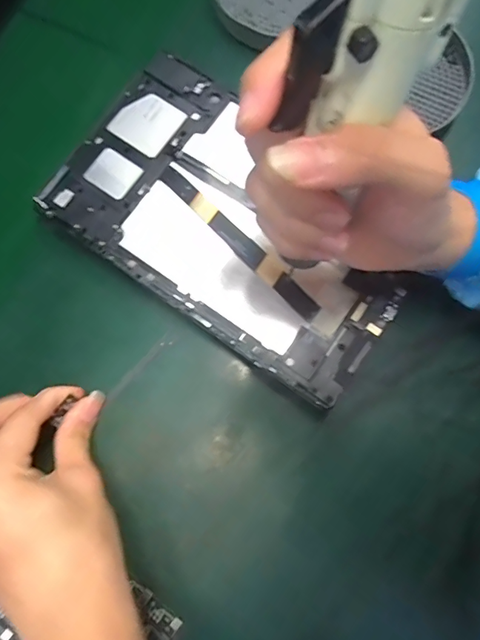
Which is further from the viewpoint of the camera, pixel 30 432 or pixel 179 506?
pixel 179 506

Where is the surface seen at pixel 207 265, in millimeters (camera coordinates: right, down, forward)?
(-21, -36, 308)

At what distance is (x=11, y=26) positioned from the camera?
1.257 ft

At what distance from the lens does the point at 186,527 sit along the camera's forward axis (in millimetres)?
311

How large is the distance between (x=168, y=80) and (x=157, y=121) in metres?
0.03

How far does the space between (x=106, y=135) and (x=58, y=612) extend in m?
0.29

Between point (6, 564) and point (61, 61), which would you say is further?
point (61, 61)

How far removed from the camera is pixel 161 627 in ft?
0.94

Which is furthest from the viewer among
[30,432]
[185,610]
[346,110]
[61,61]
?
[61,61]

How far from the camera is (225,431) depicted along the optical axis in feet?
1.09

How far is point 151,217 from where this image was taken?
0.32m

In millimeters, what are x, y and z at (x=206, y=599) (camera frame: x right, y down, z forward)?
(-22, 179, 299)

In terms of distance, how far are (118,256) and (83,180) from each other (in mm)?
61

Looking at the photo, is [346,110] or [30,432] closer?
[346,110]

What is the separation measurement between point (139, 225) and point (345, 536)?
25.6cm

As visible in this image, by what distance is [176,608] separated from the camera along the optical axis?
0.29 meters

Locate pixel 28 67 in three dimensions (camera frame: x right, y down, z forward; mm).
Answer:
(-173, -206, 379)

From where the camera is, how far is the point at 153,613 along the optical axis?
0.29 metres

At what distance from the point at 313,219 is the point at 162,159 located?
0.17 m

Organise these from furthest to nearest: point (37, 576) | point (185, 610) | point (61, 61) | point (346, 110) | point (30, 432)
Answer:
point (61, 61)
point (185, 610)
point (30, 432)
point (37, 576)
point (346, 110)

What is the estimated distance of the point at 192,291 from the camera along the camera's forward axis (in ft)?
1.00

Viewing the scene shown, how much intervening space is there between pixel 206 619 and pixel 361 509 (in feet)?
0.41

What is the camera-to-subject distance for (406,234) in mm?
206
